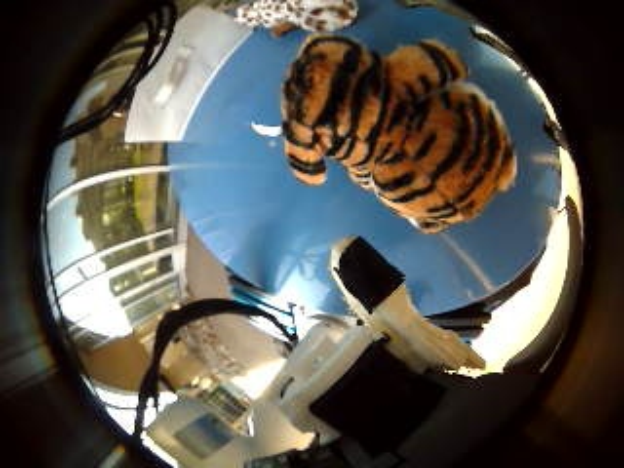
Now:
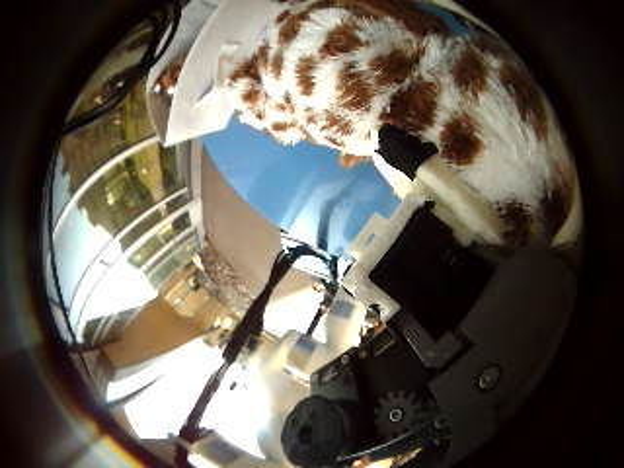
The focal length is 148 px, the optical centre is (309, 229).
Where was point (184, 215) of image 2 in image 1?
[167, 257]
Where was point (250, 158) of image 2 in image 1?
[191, 166]
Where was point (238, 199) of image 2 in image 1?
hidden
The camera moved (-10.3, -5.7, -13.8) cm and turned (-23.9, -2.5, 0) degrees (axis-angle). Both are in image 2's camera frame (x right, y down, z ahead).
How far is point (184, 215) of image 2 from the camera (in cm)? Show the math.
In image 1: (167, 257)
Lens distortion: too large to triangulate
Depth by eye: about 238.4 cm
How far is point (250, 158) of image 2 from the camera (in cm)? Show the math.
In image 1: (191, 166)
Lens distortion: too large to triangulate
Depth by eye: about 32.1 cm
